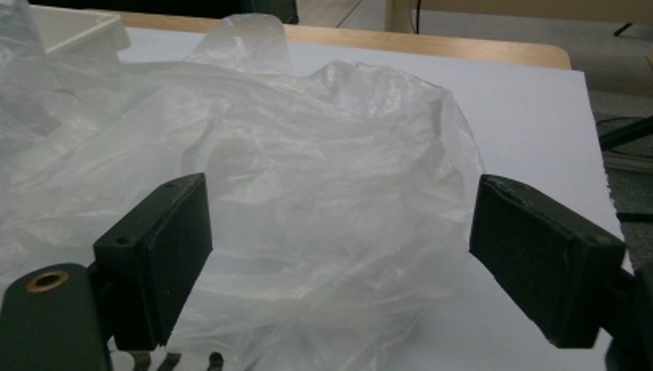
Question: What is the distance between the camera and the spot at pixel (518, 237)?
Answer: Looks like 81 millimetres.

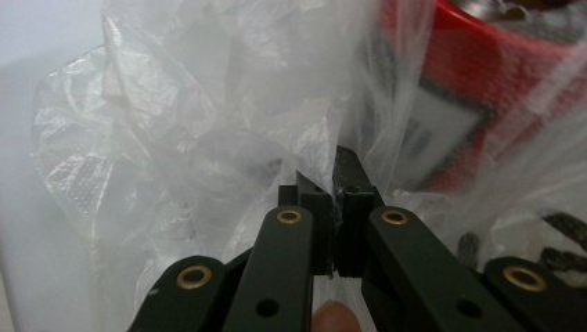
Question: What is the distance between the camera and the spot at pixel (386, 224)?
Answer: Looks like 71 millimetres.

